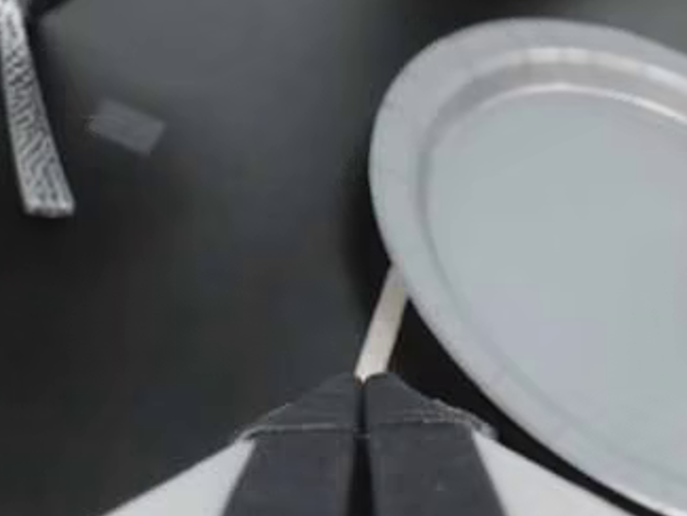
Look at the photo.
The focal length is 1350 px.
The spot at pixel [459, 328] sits 44.6 centimetres from the camera.
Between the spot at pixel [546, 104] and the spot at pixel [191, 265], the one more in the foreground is the spot at pixel [191, 265].
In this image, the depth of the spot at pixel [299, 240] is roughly 47.3 centimetres.
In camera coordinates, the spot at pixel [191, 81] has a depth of 51.1 centimetres.
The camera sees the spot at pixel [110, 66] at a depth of 50.1 centimetres.
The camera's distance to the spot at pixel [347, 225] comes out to 48.6 centimetres.
